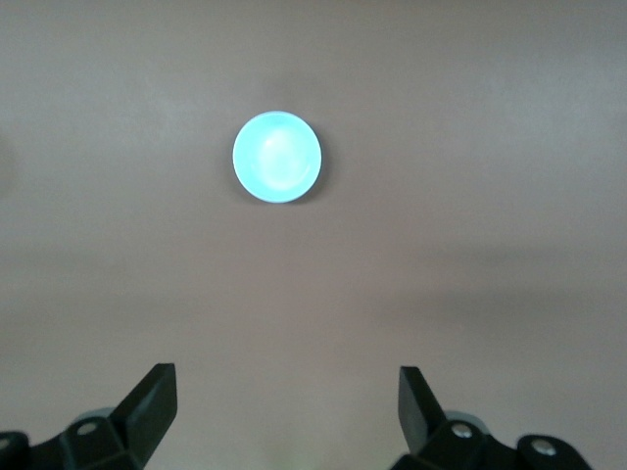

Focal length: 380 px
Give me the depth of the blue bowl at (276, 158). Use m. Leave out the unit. 0.547
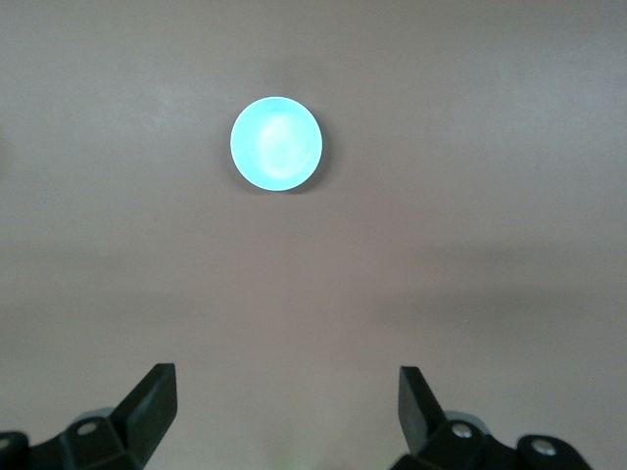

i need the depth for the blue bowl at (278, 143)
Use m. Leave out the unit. 0.527
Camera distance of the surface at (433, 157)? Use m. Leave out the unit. 0.530
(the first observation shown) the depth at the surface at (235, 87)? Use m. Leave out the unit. 0.535
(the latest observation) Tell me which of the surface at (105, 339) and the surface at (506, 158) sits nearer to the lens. surface at (506, 158)
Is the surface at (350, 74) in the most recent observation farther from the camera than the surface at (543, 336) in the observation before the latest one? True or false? false
